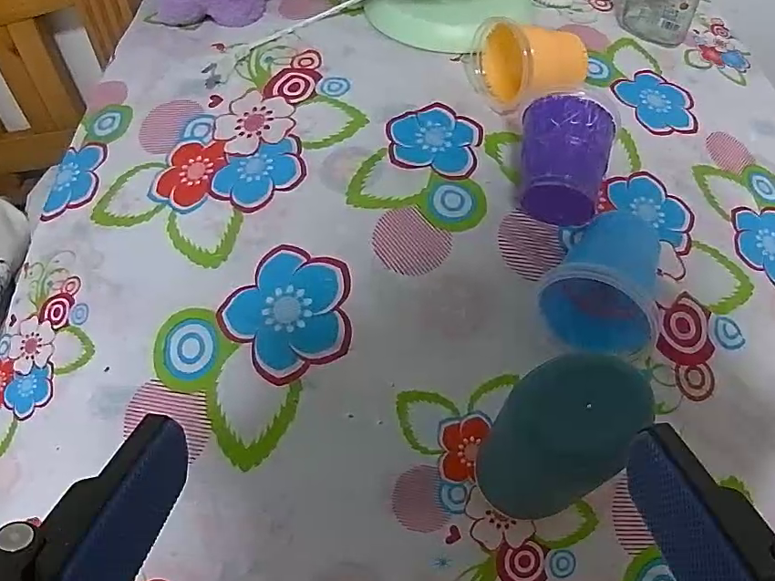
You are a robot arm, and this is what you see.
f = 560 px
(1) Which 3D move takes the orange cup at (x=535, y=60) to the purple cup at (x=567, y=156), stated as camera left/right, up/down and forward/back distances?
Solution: 0.6 centimeters right / 8.5 centimeters down / 5.1 centimeters back
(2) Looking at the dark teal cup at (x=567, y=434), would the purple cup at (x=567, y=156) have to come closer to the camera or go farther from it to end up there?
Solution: closer
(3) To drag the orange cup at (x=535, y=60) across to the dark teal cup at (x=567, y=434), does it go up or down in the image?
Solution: down
